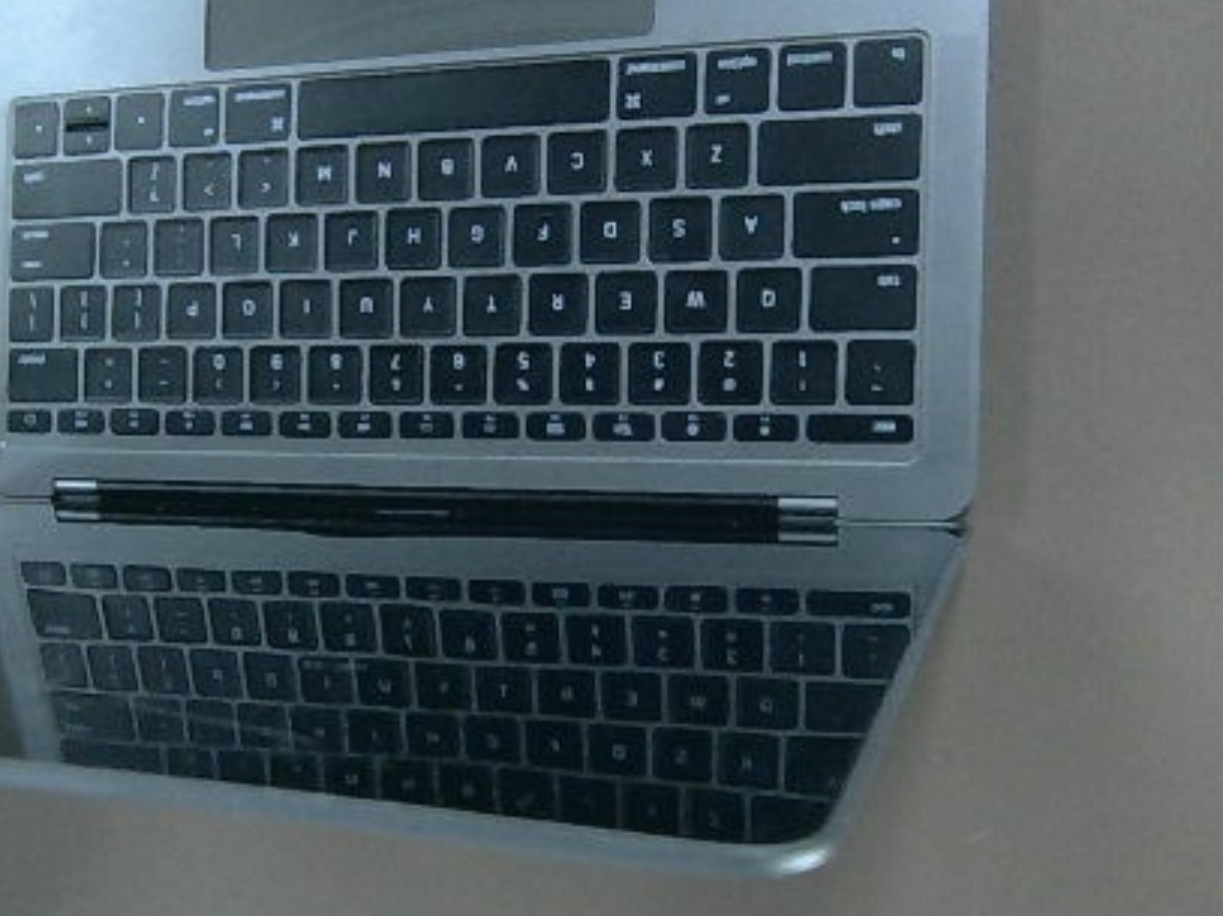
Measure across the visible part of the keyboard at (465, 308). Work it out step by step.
True size ~ 10.2 cm
Edge pixels: (465, 67), (465, 439)
Apparent size = 439 - 67 = 372 px
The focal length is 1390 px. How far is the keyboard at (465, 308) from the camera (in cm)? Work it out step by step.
Distance from the camera = focal length * true size / apparent size = 1390 * 10.2 / 372 = 38.1 cm
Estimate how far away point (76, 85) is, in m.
0.419
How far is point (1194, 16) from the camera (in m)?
0.331
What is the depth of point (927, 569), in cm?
29.9
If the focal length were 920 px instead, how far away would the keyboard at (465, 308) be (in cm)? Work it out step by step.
Distance from the camera = focal length * true size / apparent size = 920 * 10.2 / 372 = 25.2 cm
